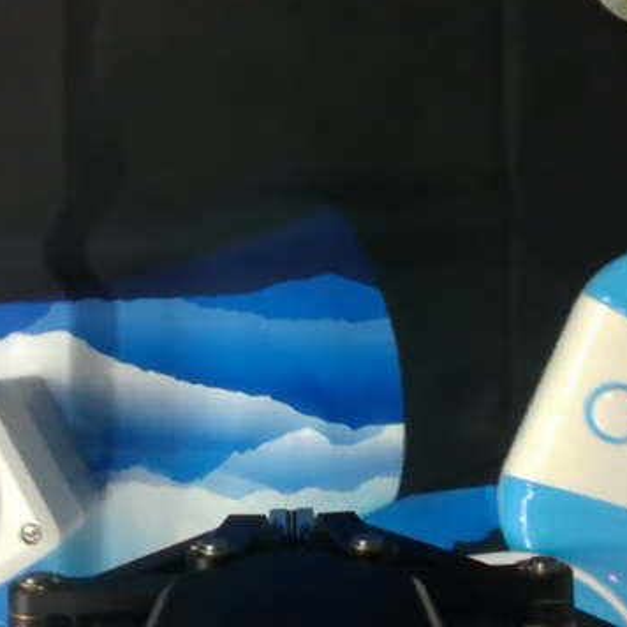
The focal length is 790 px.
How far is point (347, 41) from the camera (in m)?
0.342
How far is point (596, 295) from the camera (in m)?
0.310
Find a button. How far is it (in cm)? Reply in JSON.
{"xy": [615, 404], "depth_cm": 30.2}
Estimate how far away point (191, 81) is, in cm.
34.1
